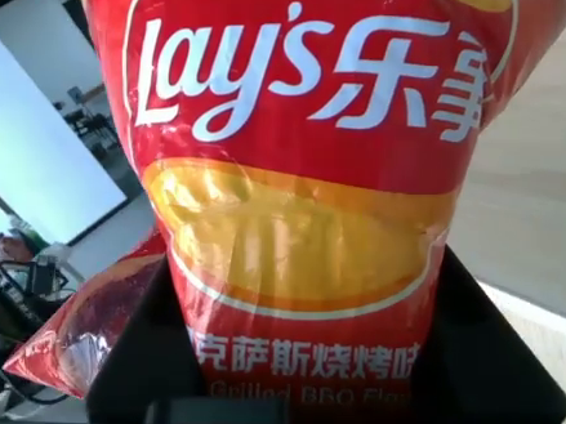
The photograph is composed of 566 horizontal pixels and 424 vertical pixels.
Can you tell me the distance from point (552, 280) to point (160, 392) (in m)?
0.295

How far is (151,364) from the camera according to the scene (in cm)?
7.3

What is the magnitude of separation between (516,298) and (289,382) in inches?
10.69

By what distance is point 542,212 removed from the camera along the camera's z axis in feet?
1.096

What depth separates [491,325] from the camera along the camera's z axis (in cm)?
8.0

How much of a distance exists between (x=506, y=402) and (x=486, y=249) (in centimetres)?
29.6

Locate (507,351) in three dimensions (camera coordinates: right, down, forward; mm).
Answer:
(39, 25, 75)

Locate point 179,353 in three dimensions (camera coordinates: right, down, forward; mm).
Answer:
(-18, 26, 75)

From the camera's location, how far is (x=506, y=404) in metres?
0.067

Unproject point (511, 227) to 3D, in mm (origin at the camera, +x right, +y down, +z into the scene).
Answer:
(180, 13, 339)

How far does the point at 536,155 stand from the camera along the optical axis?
15.29 inches

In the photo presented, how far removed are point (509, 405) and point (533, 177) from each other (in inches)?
14.04

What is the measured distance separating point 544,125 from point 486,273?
0.192 meters

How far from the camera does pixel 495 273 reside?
0.314m

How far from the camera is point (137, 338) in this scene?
0.077 metres

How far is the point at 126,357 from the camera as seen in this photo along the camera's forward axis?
0.074m

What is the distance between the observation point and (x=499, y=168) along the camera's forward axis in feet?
1.323
